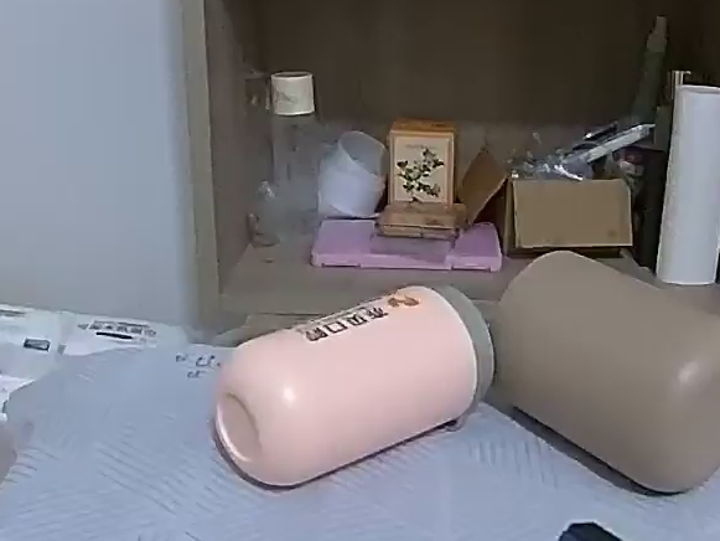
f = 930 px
If a level laser beam moves downward across the image from its top, which of the pink cup or the white paper roll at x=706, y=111 does it cross first?
the white paper roll
If I flick the white paper roll sideways toward whichever left-or-right border of the image is farthest, does it go left or right?
left
Pulling a blind down over this picture from the top, which disappears first: the pink cup or the white paper roll?
the white paper roll
Suppose the white paper roll is dragged straight away from the pink cup. Which way does it move in the camera's view, left or right?
right
First claim: the pink cup is nearer the camera than the white paper roll. Second claim: the white paper roll is nearer the camera than the pink cup. Which is true, the second claim or the first claim?
the first claim
